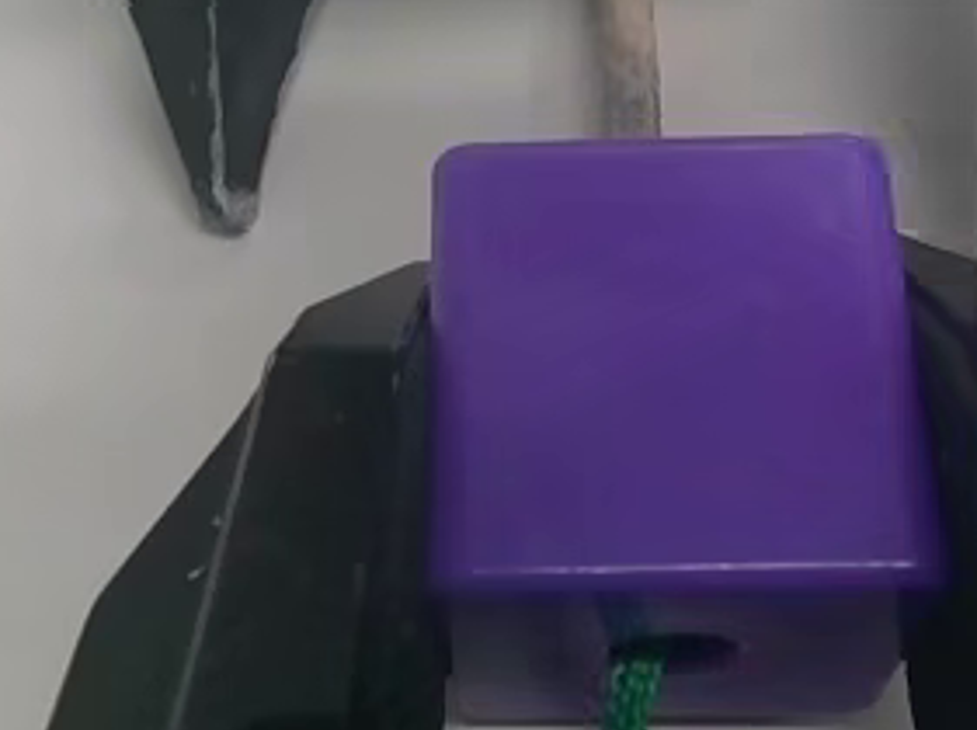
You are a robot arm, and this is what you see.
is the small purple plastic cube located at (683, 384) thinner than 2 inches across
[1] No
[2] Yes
[2]
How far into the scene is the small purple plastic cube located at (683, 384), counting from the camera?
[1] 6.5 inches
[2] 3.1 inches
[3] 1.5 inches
[2]
